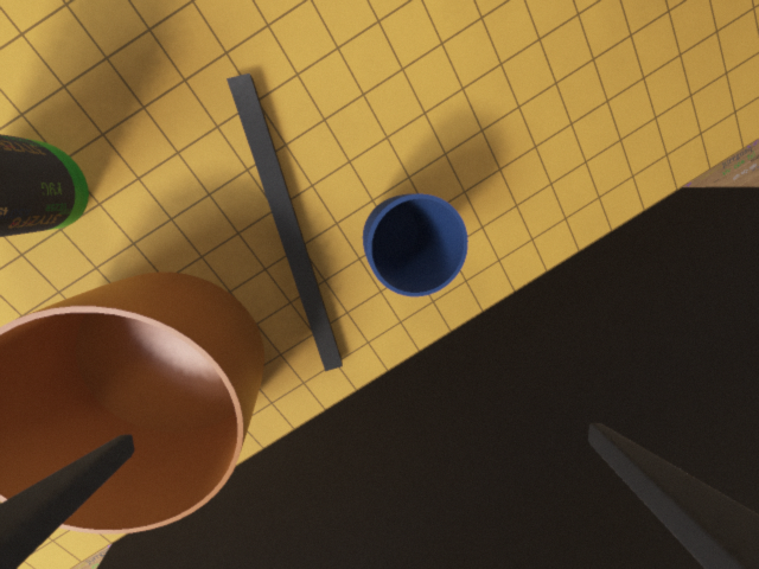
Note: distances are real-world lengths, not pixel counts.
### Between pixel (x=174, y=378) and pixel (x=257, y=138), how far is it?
219 mm

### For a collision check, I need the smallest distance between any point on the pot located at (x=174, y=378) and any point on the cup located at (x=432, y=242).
110 mm

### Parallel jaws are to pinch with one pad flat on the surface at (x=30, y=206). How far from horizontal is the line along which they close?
0°

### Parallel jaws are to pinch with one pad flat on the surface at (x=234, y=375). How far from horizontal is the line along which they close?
1°

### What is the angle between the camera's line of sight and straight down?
17°

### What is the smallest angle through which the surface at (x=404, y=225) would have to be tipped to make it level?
0°

